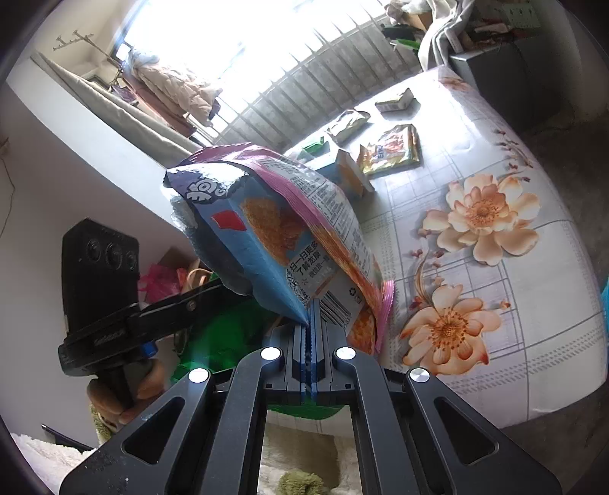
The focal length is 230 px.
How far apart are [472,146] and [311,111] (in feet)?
6.527

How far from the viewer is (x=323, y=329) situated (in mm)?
100

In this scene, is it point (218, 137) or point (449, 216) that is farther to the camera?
point (218, 137)

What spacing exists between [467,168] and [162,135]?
5.047 ft

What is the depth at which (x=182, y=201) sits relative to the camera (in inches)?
3.91

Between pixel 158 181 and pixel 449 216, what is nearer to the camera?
pixel 449 216

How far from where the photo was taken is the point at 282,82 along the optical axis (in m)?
1.663

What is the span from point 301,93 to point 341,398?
2200 millimetres

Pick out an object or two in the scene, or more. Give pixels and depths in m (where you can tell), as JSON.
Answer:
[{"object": "small carton", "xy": [396, 100], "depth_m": 0.363}, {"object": "flowered sheet", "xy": [495, 305], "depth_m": 0.158}, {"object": "green bag", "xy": [225, 339]}, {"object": "yellow wrapper", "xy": [392, 150], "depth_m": 0.355}]

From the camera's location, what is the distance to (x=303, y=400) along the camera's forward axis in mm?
71

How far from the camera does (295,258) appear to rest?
0.394 ft

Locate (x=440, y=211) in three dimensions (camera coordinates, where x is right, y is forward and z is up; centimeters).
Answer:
(15.4, 24.6, 4.5)

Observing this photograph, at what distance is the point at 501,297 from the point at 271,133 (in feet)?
7.580

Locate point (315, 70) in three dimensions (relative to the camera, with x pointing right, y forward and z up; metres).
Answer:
(0.045, 1.556, 1.519)

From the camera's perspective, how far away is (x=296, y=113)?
1.898m

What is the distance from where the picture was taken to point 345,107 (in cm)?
177.2

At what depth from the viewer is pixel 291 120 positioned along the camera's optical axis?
195.7 cm

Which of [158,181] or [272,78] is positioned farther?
[272,78]
